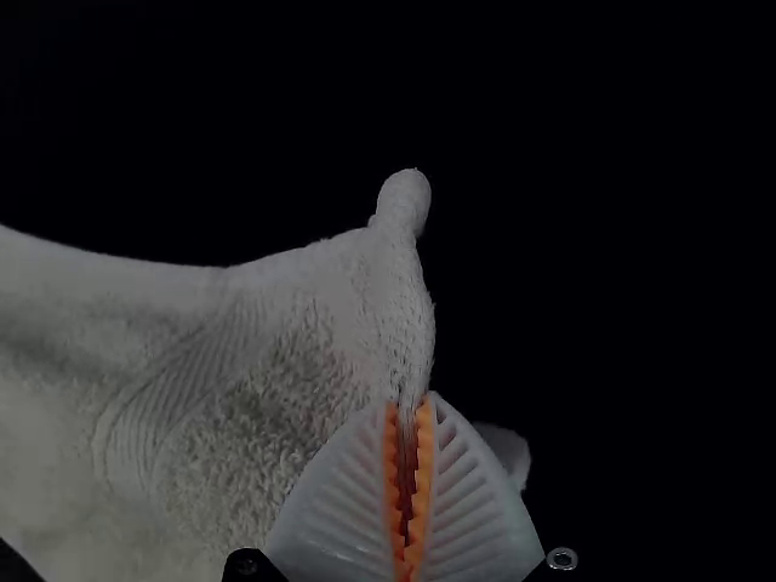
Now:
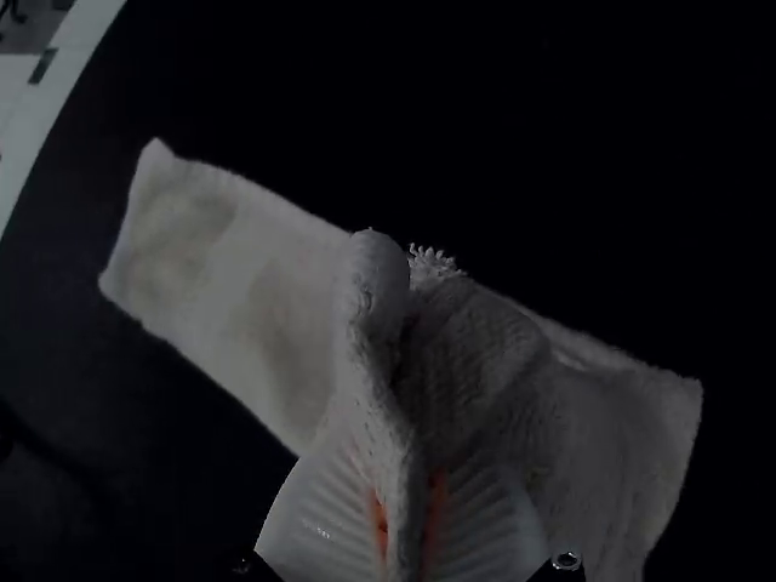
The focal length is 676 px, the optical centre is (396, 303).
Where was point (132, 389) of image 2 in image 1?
out of view
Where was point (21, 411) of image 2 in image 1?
out of view
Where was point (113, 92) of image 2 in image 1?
out of view
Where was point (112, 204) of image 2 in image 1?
out of view
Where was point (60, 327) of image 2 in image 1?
out of view
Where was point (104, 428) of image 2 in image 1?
out of view
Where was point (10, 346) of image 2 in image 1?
out of view
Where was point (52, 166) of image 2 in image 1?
out of view
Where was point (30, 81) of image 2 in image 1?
out of view
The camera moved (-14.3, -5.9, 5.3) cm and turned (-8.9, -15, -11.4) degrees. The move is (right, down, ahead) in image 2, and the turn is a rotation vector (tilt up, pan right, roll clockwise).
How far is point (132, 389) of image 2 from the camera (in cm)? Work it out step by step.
In image 1: out of view, so can't triangulate
Estimated depth ≈ 35.3 cm
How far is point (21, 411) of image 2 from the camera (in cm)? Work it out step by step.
In image 1: out of view, so can't triangulate
Estimated depth ≈ 41.4 cm
